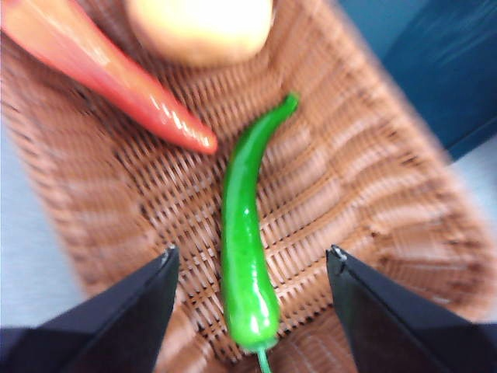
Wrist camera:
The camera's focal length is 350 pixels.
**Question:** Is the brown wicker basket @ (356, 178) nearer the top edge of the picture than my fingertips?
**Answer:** Yes.

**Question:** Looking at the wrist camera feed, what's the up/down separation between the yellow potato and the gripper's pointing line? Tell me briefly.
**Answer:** Go 0.084 meters up.

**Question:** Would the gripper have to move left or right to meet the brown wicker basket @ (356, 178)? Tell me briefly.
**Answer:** Right for the brown wicker basket.

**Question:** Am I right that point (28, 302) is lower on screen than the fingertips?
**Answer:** Yes.

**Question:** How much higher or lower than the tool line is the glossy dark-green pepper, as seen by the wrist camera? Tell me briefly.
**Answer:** You need 0.057 meters down.

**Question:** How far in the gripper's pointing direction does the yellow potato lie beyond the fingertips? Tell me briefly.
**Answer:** Looks like 0.119 meters.

